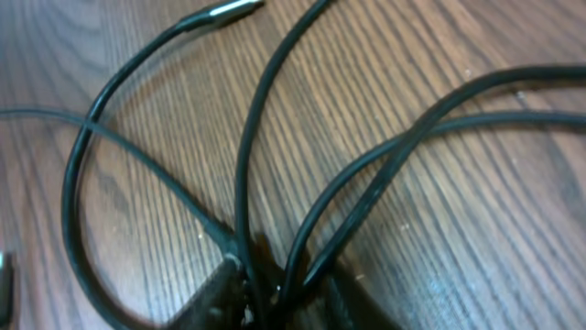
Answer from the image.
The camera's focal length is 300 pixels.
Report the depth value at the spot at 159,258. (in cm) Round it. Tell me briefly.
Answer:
12 cm, roughly.
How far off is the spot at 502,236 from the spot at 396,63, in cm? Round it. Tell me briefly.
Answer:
~7 cm
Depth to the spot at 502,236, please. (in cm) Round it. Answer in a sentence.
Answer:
It's about 9 cm away.
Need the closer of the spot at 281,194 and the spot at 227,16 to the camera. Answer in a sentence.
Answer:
I'd say the spot at 281,194.
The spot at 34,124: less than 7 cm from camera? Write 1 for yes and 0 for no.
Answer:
0
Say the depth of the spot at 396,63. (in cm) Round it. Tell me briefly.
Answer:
Depth: 12 cm.
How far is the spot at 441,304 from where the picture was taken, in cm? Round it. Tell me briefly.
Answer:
Estimated at 9 cm.
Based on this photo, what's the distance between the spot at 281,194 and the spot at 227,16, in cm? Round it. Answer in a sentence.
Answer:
I get 9 cm.
